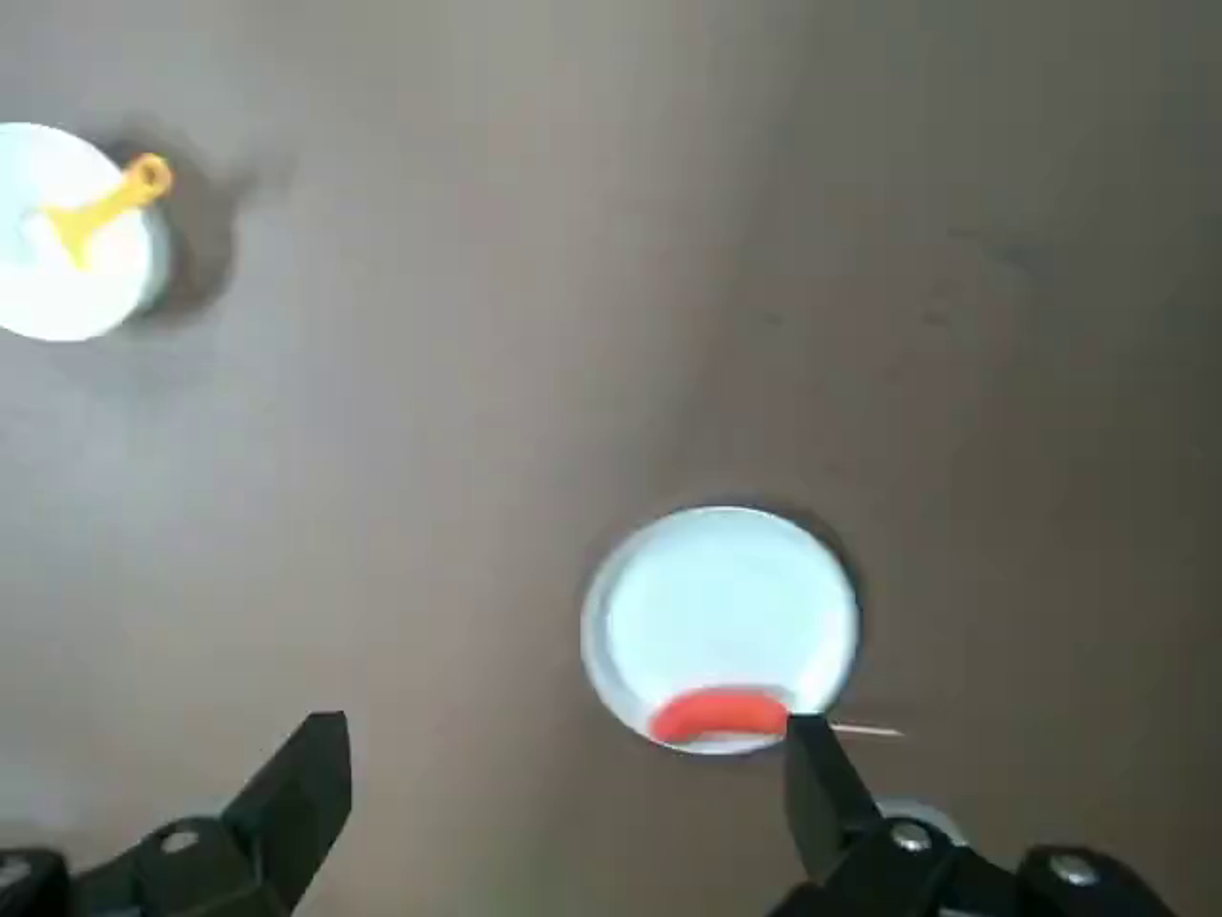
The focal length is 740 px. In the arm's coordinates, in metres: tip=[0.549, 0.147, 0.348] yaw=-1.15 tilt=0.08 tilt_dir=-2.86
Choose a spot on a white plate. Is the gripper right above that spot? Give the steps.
White plate: at (718, 597)
Where the gripper would land: (608, 442)
Offset right in the image: about 0.076 m
Offset up in the image: about -0.110 m
Image right, in the arm's axes = (cos(yaw), sin(yaw)) = (cos(-1.15), sin(-1.15)) = (0.408, -0.913)
Image up, in the arm's axes = (-sin(yaw), cos(yaw)) = (0.913, 0.408)
Move = offset right * image right + offset up * image up = 0.076 * (0.408, -0.913) + (-0.110) * (0.913, 0.408) = (-0.069, -0.114) m
New position = tip + move = (0.549, 0.147) + (-0.069, -0.114) = (0.480, 0.033) m
Length of the move = sqrt((-0.069)^2 + (-0.114)^2) = 0.133 m
Lined up (within 0.02 m)? 0.133 >= 0.02, so no
